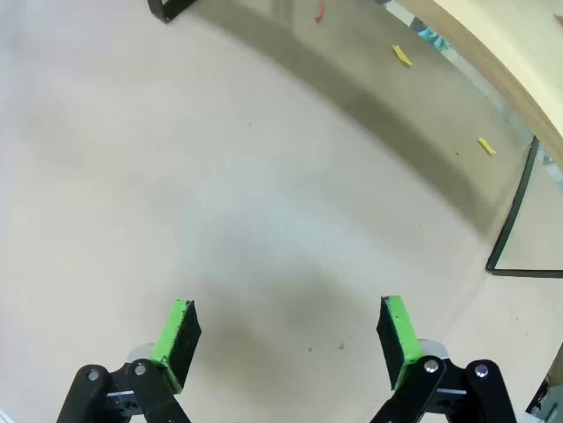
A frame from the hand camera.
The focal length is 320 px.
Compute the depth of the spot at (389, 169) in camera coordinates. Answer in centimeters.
about 26.9 centimeters

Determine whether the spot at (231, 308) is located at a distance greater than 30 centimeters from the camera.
no

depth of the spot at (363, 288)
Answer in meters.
about 0.254 meters

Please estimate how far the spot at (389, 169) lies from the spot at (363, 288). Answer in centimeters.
about 10.6 centimeters

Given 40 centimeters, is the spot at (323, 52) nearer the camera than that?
yes

